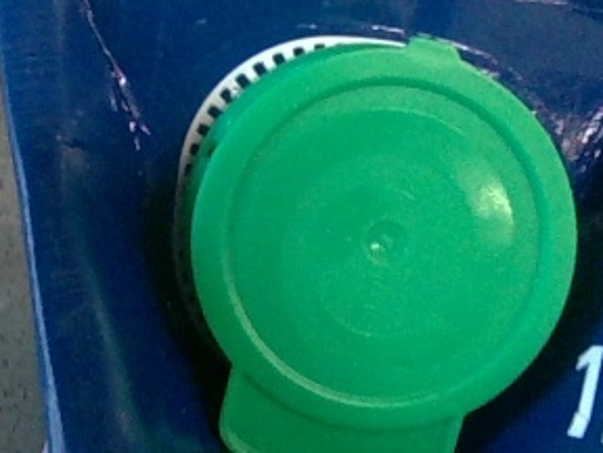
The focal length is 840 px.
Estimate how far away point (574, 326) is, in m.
0.075
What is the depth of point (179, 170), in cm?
7.6
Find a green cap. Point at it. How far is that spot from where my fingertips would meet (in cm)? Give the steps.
Where the fingertips would meet: pixel (276, 296), depth ~ 10.2 cm
Green cap: pixel (382, 210), depth ~ 6.9 cm
Forward = object depth - fingertip depth = 6.9 - 10.2 = -3.3 cm
Right of the fingertips ~ 0.6 cm
Down from the fingertips ~ -1.4 cm
Distance = sqrt(forward**2 + right**2 + down**2) = sqrt((-3.3)**2 + 0.6**2 + (-1.4)**2) = 3.6 cm
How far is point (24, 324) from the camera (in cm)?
28.9
